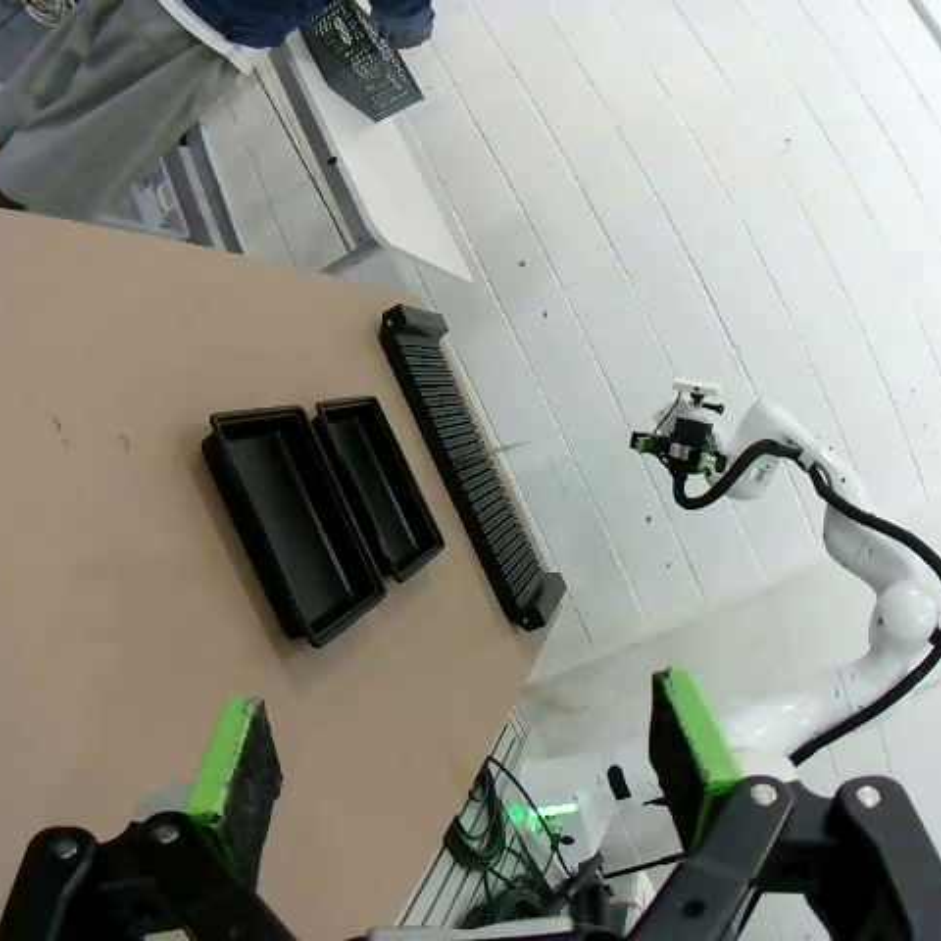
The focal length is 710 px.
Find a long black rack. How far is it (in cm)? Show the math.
Location: (467, 467)
Edge pixels: (400, 306), (545, 624)
Size in pixels = √((545 − 400)² + (624 − 306)²) = 349 px
Actual size ≈ 47.9 cm
Depth = focal length × actual size / size in pixels = 710 × 47.9 / 349 = 97.4 cm
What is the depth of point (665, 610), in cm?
209.0
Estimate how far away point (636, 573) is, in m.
2.102
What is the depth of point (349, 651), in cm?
59.0
